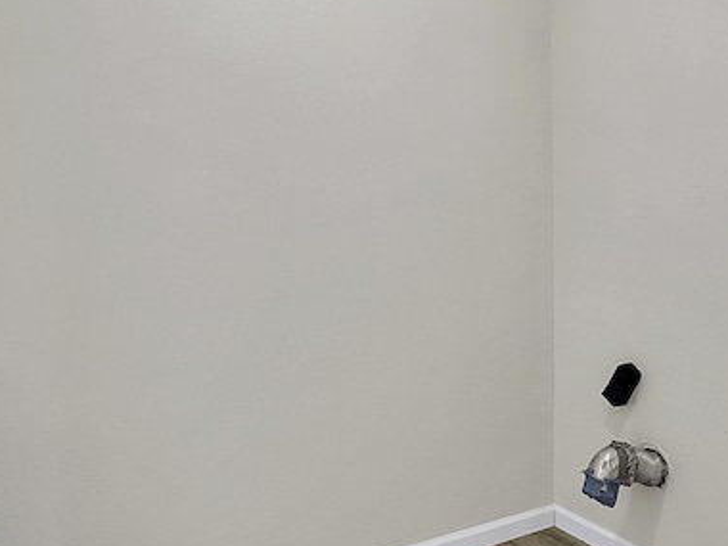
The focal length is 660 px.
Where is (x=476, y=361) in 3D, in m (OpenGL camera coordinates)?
(0.39, -0.30, -2.30)

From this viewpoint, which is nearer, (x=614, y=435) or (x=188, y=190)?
(x=188, y=190)

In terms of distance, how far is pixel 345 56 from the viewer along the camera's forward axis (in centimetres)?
204

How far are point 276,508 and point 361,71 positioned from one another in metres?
1.34

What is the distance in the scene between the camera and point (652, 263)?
2.03 m

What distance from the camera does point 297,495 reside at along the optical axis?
2036 millimetres

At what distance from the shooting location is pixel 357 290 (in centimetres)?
210

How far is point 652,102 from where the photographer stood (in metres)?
1.99

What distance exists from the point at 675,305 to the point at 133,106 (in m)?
1.65

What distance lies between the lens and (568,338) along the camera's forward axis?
7.82 feet

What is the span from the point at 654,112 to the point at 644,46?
0.21 metres

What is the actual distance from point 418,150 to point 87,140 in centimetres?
98

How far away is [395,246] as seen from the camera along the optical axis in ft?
7.03

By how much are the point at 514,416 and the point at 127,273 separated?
1.40 metres

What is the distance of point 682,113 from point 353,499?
61.0 inches

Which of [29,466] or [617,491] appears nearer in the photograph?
[29,466]

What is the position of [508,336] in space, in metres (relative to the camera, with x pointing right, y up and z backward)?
(0.52, -0.23, -2.36)

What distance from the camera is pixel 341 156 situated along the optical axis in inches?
80.5

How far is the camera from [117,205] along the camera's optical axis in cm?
178

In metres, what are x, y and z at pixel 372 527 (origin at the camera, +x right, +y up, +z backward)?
(0.03, -0.81, -2.16)
